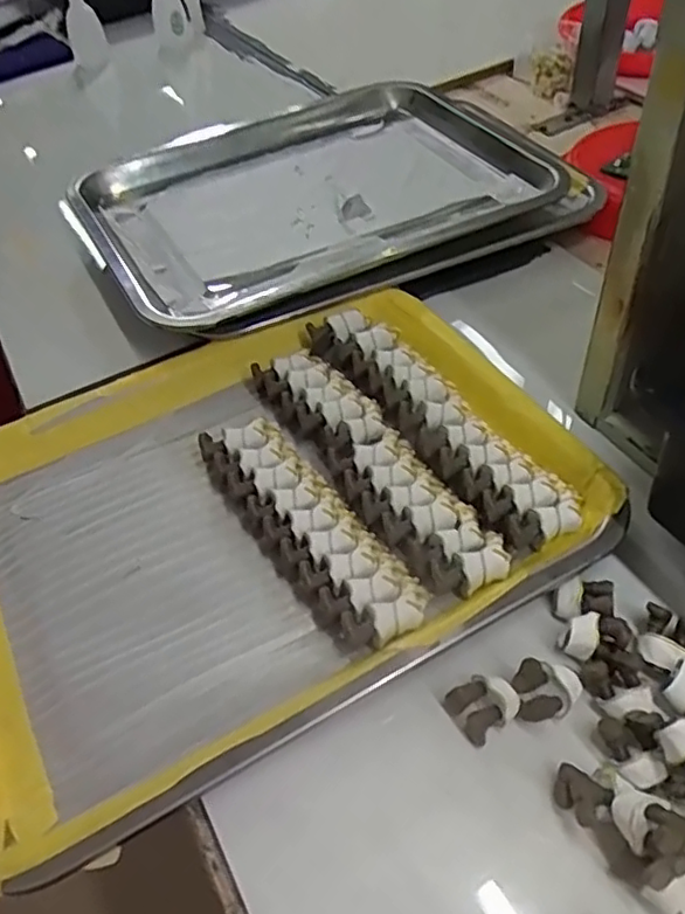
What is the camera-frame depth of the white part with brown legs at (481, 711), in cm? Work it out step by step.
Edges: (456, 725), (510, 683)
Actual size parallel to the image plane: about 3.0 cm
Size in the image = sqrt((510 - 456)^2 + (725 - 683)^2) = 68 px
Focal length: about 710 px
Depth = focal length * actual size / size in the image = 710 * 3.0 / 68 = 31.3 cm
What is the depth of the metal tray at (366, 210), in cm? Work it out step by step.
Edges: (101, 270), (528, 136)
Actual size parallel to the image plane: about 37.4 cm
Size in the image = sqrt((528 - 101)^2 + (270 - 136)^2) = 448 px
Depth = focal length * actual size / size in the image = 710 * 37.4 / 448 = 59.3 cm
